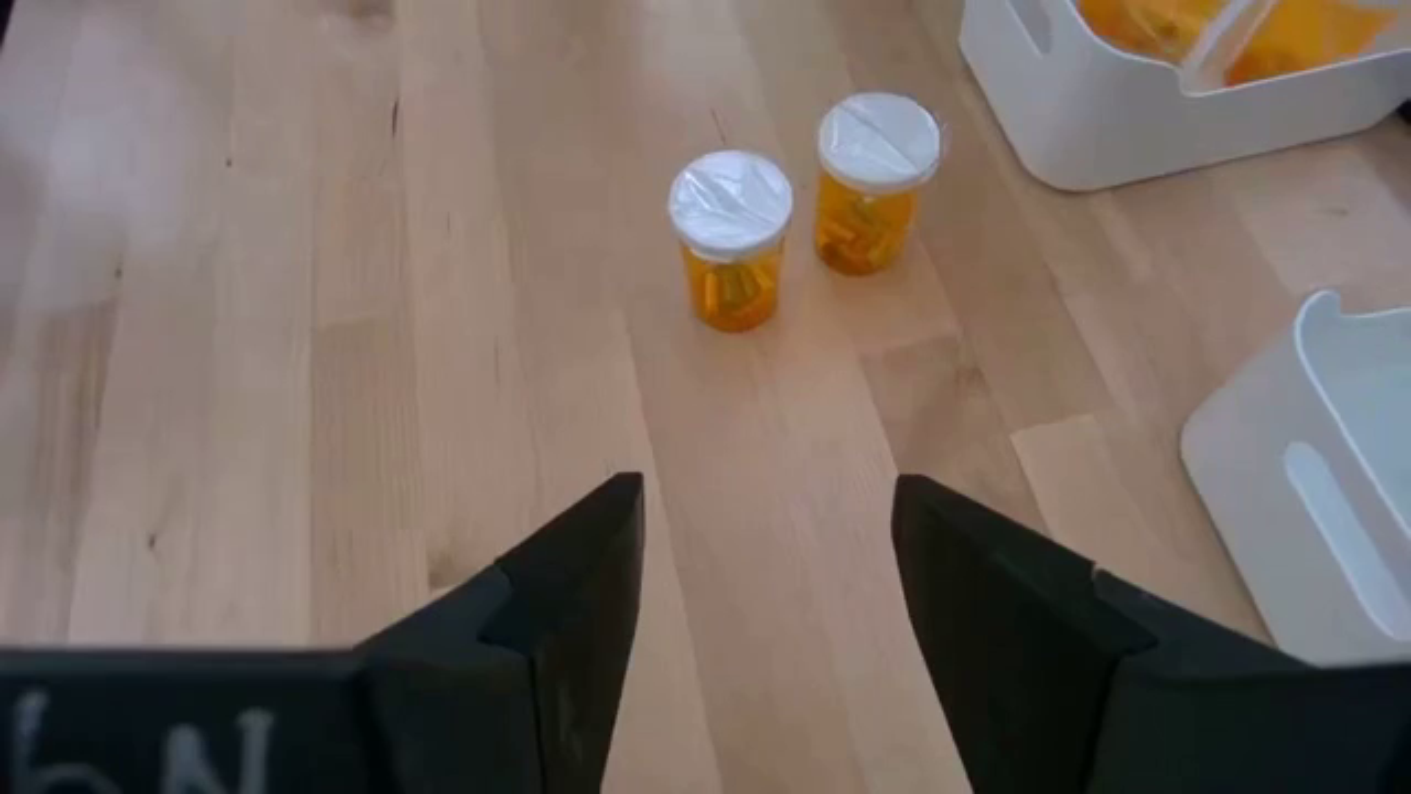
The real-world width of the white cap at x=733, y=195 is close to 43 millimetres.
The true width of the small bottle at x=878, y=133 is 41 millimetres.
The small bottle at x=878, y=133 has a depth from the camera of 264 millimetres.
